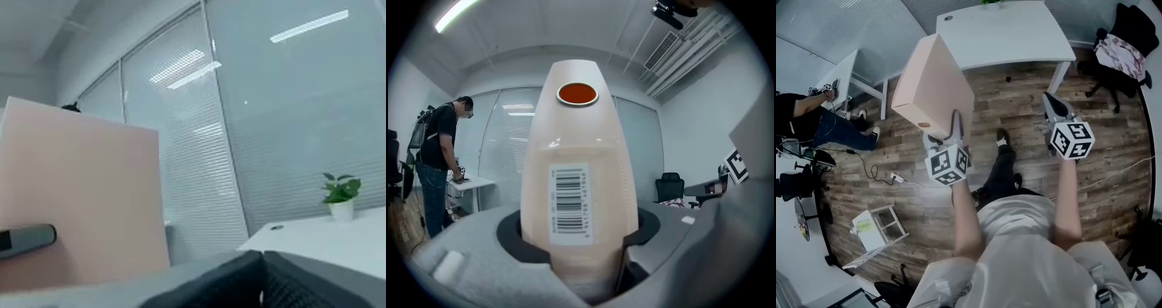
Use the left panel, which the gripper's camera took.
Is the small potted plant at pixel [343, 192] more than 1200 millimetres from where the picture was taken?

no

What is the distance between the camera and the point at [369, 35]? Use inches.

The point at [369, 35] sits about 30.4 inches away.

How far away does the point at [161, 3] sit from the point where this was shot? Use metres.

The point at [161, 3] sits about 1.825 metres away.

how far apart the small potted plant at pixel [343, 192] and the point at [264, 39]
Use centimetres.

It comes to 102.6 centimetres.

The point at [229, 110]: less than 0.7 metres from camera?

no

